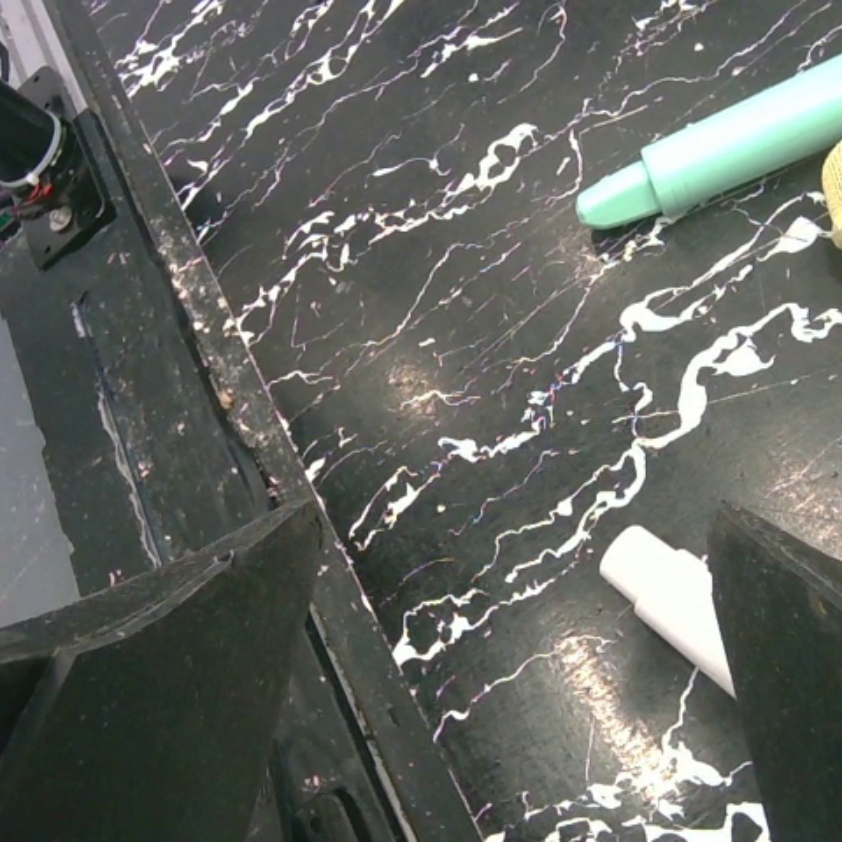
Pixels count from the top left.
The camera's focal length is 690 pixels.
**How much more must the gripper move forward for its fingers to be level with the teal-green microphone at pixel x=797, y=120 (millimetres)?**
about 197 mm

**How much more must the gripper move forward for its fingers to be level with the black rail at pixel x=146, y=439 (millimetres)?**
about 175 mm

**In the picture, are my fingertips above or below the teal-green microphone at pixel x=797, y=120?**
below

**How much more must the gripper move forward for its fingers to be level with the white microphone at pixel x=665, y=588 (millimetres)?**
about 36 mm

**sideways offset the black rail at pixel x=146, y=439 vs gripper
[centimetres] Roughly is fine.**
left: 22 cm

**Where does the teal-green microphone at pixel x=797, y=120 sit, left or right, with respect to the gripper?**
right

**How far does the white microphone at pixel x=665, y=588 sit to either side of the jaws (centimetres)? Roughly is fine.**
right: 6 cm

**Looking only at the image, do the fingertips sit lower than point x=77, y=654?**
no

